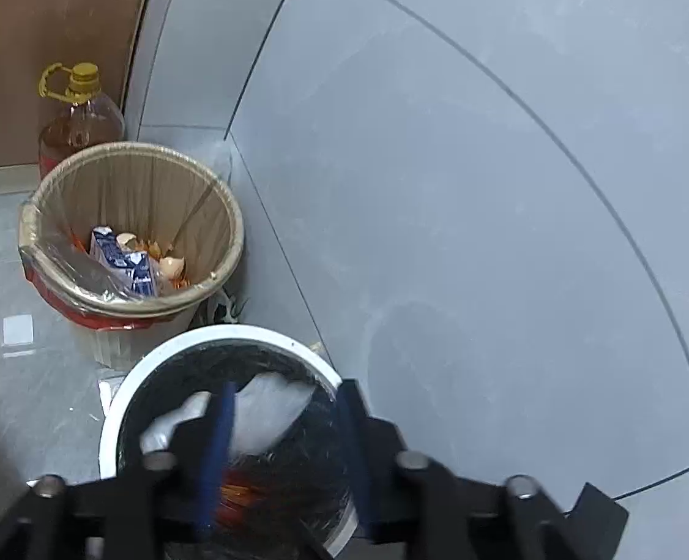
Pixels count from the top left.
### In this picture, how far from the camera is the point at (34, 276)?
Approximately 29.9 cm.

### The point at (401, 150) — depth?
Maybe 29.2 cm.

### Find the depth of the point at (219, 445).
8.8 cm from the camera.

